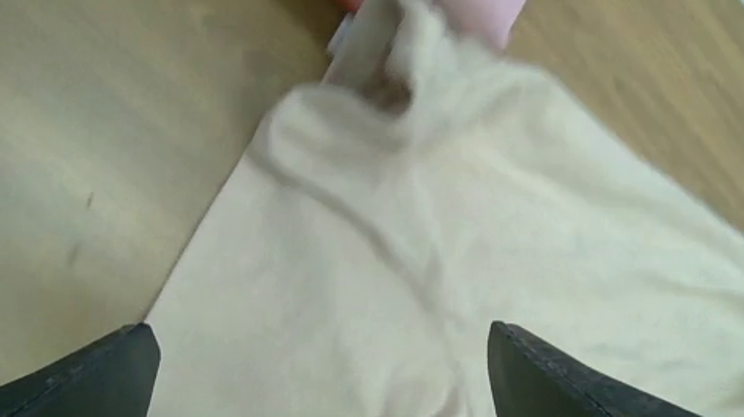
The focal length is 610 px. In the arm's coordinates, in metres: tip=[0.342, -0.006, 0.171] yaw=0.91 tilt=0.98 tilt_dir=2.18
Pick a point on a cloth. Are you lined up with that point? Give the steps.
Cloth: at (429, 194)
Where the gripper would land if lowered straight down: (197, 312)
Offset right in the picture ≈ 0.129 m
Offset up in the picture ≈ 0.065 m
Picture right, in the arm's axes = (cos(yaw), sin(yaw)) = (cos(0.91), sin(0.91)) = (0.614, 0.790)
Picture up, in the arm's axes = (-sin(yaw), cos(yaw)) = (-0.790, 0.614)
Move = offset right × picture right + offset up × picture up = 0.129 × (0.614, 0.790) + 0.065 × (-0.790, 0.614) = (0.028, 0.142) m
New position = tip + move = (0.342, -0.006) + (0.028, 0.142) = (0.370, 0.136) m
Length of the move = √(0.028² + 0.142²) = 0.145 m
Lined up (within 0.02 m)? 0.145 ≥ 0.02, so no
